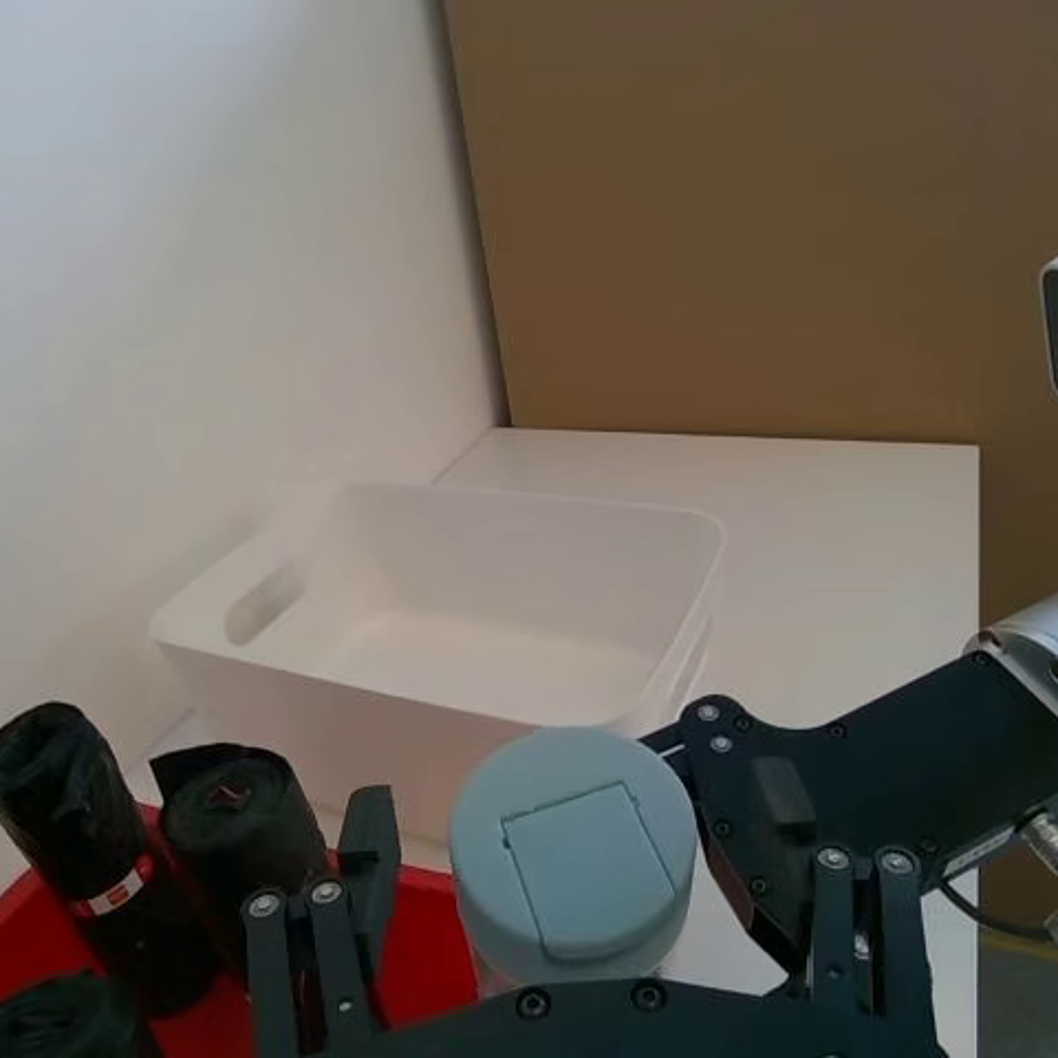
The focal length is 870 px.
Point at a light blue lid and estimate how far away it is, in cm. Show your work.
Pixel: (574, 821)
Endpoints: (453, 863), (695, 844)
Size in pixels = sqrt((695 - 453)^2 + (863 - 844)^2) = 243 px
Physical size: about 4.8 cm
Depth = focal length * physical size / size in pixels = 870 * 4.8 / 243 = 17.2 cm
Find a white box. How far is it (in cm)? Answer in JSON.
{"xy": [380, 640], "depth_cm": 63.3}
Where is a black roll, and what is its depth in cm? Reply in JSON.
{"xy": [45, 772], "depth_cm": 32.4}
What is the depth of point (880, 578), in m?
0.62
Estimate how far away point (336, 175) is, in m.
0.70
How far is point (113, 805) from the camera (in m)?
0.35
